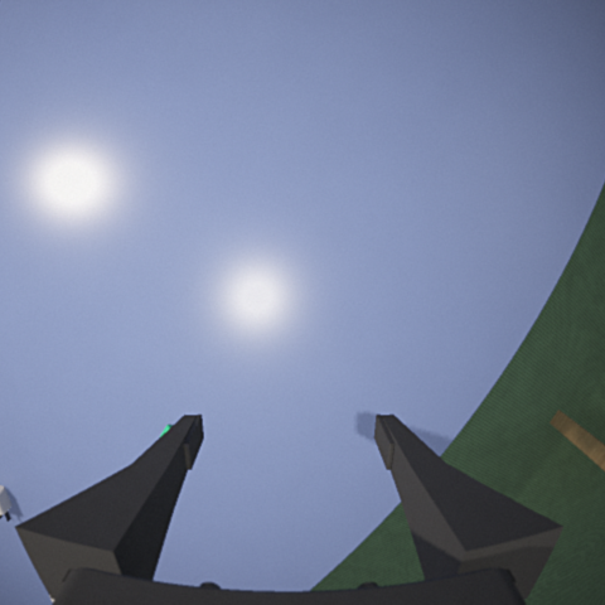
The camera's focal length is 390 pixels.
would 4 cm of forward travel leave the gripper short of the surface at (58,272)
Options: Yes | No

Yes

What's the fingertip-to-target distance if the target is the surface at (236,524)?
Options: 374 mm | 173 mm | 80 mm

173 mm

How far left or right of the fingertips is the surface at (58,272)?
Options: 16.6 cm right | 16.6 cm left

16.6 cm left

